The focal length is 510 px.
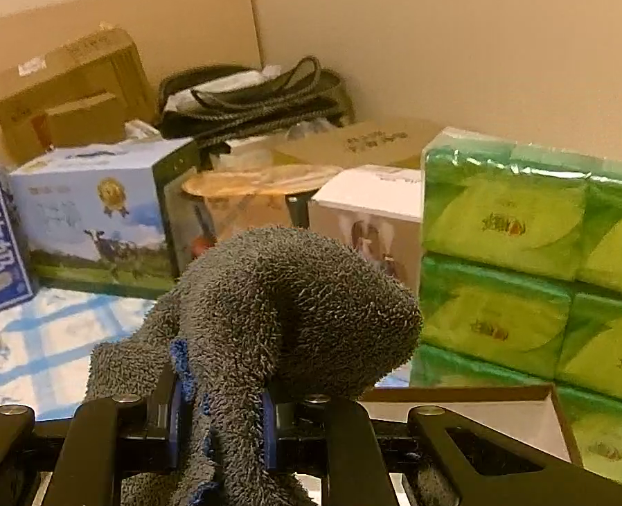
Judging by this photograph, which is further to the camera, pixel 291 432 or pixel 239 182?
pixel 239 182

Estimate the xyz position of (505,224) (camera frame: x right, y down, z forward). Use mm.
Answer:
(148, -21, 374)

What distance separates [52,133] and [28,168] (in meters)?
0.451

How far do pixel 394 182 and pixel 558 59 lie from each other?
59.1 cm

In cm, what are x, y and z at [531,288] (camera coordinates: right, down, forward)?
(17.2, 2.7, 37.7)

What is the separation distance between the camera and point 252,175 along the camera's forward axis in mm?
647

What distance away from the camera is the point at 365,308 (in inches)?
4.78

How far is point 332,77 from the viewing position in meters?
1.359

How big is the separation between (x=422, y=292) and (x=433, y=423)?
0.354m

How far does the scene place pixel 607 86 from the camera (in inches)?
31.05

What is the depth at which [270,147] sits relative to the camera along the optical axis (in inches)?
46.00

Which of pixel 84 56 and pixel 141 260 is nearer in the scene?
pixel 141 260

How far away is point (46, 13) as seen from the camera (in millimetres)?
1254

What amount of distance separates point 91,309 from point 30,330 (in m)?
0.097

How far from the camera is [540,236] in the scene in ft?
1.183

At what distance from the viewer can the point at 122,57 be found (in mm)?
1245

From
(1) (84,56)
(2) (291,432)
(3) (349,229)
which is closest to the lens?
(2) (291,432)
